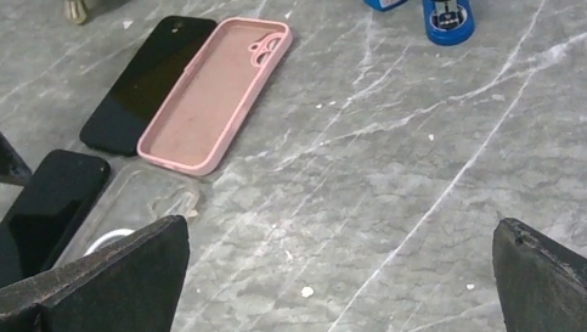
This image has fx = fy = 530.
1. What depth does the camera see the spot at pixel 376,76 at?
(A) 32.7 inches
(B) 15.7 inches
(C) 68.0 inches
B
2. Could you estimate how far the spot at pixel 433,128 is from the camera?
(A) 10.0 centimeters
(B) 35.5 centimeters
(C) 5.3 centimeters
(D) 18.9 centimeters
B
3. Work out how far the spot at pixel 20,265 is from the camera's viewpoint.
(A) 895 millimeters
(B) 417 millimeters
B
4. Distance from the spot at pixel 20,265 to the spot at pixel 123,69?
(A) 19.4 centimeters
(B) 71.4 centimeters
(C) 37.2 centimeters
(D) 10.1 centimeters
A
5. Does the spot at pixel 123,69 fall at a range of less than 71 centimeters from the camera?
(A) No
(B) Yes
B
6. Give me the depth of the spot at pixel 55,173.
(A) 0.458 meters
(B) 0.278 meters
A
